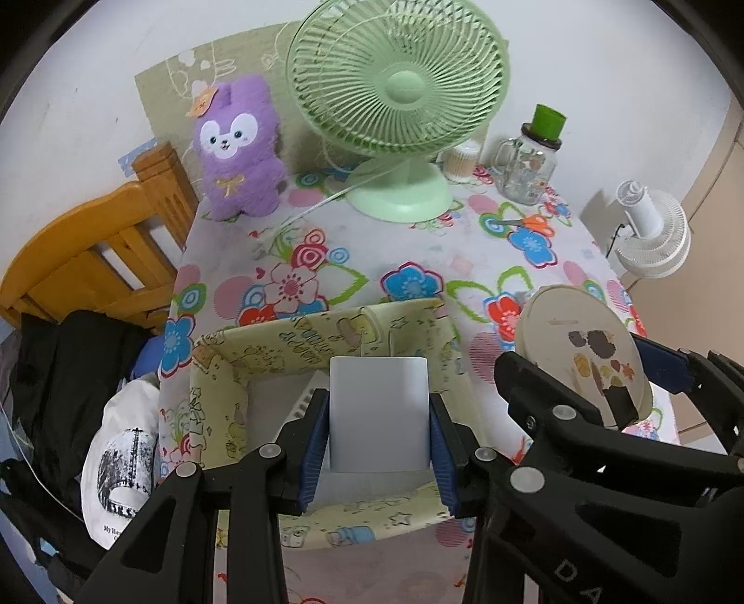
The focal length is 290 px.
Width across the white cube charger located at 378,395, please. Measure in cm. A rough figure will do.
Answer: Something like 4 centimeters.
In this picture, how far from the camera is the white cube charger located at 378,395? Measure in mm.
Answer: 103 millimeters from the camera.
